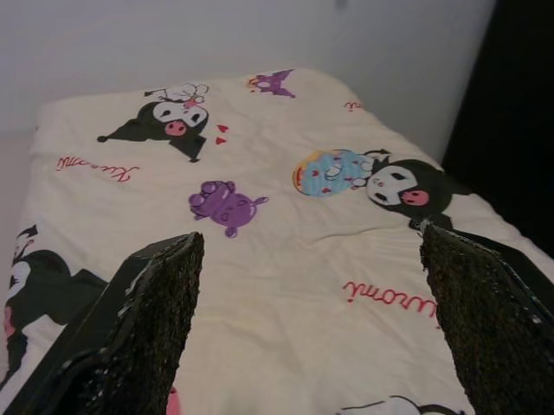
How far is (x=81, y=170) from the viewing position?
59.4 centimetres

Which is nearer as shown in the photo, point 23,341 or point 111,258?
point 23,341

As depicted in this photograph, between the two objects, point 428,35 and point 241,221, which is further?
point 428,35

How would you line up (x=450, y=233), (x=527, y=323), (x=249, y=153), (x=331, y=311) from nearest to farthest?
(x=527, y=323), (x=450, y=233), (x=331, y=311), (x=249, y=153)

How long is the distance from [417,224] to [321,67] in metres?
0.574

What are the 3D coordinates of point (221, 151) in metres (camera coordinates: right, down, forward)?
(-0.106, -0.101, 0.641)

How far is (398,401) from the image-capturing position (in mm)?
312

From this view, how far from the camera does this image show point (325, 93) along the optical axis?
0.774 m

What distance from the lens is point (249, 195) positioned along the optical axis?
1.769 ft

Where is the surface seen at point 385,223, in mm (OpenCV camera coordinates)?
(148, 23, 492)

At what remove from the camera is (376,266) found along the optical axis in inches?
17.18

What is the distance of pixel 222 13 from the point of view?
0.775m

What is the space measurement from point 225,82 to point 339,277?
22.18 inches

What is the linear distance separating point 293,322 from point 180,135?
44.4 cm

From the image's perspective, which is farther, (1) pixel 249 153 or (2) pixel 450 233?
(1) pixel 249 153

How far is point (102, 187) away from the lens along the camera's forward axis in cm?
56.1

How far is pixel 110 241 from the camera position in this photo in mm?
463

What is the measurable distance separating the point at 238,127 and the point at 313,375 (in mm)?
496

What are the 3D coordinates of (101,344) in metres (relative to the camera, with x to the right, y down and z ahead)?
(-0.029, 0.023, 0.058)

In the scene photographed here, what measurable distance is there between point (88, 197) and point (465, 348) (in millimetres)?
568

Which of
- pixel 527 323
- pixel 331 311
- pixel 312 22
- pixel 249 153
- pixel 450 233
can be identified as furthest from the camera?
pixel 312 22

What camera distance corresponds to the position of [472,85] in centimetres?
105.3

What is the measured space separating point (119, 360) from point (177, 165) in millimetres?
576
